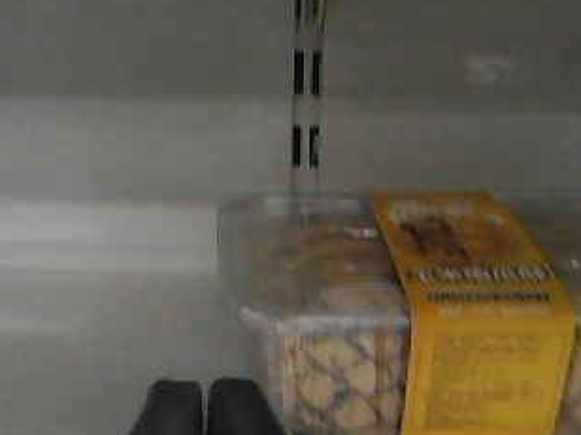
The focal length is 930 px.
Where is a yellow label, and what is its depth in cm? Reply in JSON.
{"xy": [495, 319], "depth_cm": 41.4}
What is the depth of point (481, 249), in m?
0.465
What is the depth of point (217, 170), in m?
0.637
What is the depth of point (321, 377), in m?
0.450
